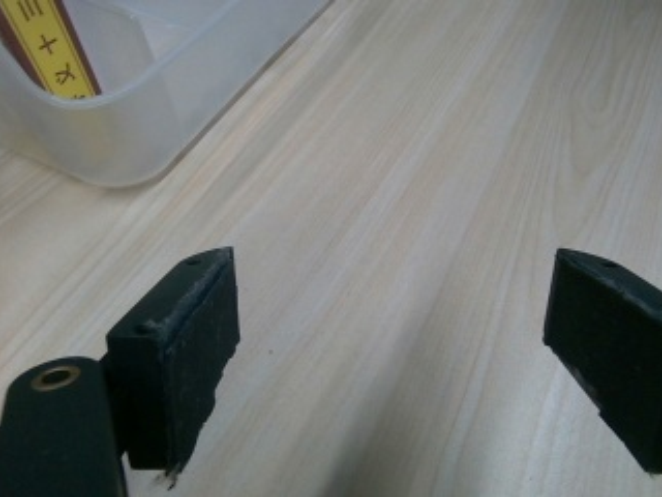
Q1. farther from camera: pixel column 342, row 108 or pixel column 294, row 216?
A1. pixel column 342, row 108

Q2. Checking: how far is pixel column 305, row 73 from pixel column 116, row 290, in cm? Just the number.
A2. 14.2

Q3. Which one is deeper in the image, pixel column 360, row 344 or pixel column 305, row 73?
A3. pixel column 305, row 73

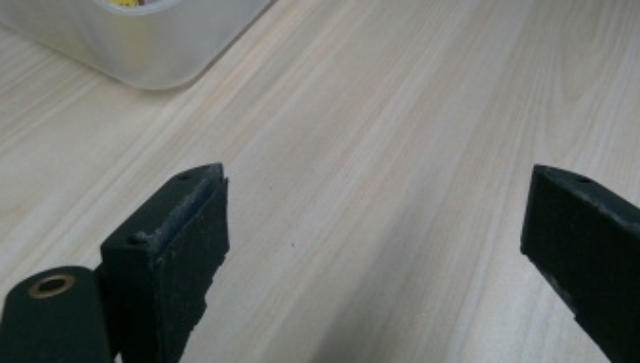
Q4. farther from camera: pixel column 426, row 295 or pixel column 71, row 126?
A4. pixel column 71, row 126

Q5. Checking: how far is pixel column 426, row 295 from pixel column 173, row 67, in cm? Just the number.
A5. 13.4

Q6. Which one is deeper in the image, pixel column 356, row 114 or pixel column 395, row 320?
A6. pixel column 356, row 114

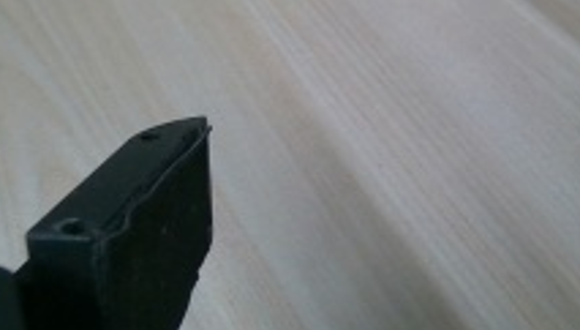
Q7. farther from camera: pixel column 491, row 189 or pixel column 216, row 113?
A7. pixel column 216, row 113

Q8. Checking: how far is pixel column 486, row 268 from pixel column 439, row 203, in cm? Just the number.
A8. 1.8

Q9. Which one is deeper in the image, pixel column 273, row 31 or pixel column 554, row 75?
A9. pixel column 273, row 31

